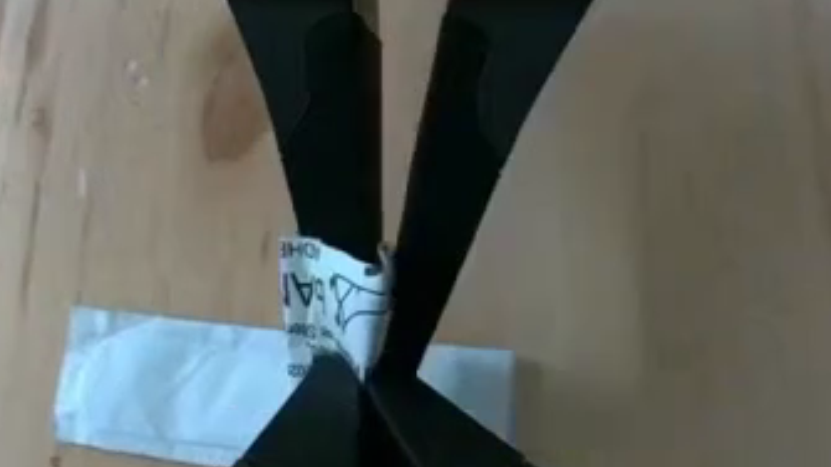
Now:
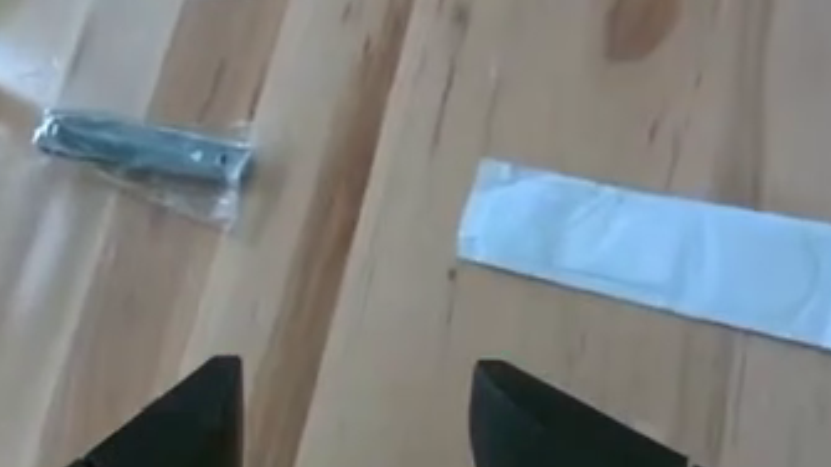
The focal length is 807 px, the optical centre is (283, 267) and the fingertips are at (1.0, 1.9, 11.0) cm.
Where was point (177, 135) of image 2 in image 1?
out of view
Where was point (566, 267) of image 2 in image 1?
[182, 438]
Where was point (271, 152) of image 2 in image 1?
out of view
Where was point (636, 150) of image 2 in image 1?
[248, 273]
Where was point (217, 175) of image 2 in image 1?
out of view
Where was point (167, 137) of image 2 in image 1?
out of view
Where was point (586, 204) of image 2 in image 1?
[198, 353]
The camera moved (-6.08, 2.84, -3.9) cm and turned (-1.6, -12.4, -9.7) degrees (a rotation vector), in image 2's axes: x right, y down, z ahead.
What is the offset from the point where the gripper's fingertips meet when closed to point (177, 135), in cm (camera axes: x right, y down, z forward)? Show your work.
Match in image 1: out of view, so can't triangulate
Estimated depth ≈ 25.6 cm
Right of the camera = (x - centre x) * depth / focal length = (177 - 283) * 25.6 / 807 = -3.4 cm
Down from the camera = (y - centre y) * depth / focal length = (135 - 267) * 25.6 / 807 = -4.2 cm
From the fingertips = (right, down, depth) - fingertips = (-3.4, -4.2, 25.6) - (1.0, 1.9, 11.0) = (-4.4, -6.1, 14.6) cm
Between the fingers? no
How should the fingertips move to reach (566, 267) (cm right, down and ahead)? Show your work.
Match in image 1: (182, 438)
Lens distortion: small
Without the rotation = (182, 438) rotated by (1.6, 12.4, 9.7) degrees = (331, 409)
Parallax in x = 331 - 566 = -235 px
Pixels from centre = 331 - 283 = 48 px
Depth = (focal length * move right - pixels from centre * move ahead) / parallax = (807 * (-6.08) - 48 * (-3.9)) / (-235) = (-4906.56 - (-187.2)) / (-235) = -4719.36 / (-235) = 20.1 cm
Right of the camera = (x - centre x) * depth / focal length = (566 - 283) * 20.1 / 807 = 7.0 cm
Down from the camera = (y - centre y) * depth / focal length = (267 - 267) * 20.1 / 807 = 0.0 cm
From the fingertips = (right, down, depth) - fingertips = (7.0, 0.0, 20.1) - (1.0, 1.9, 11.0) = (6.0, -1.9, 9.1) cm
Between the fingers? no
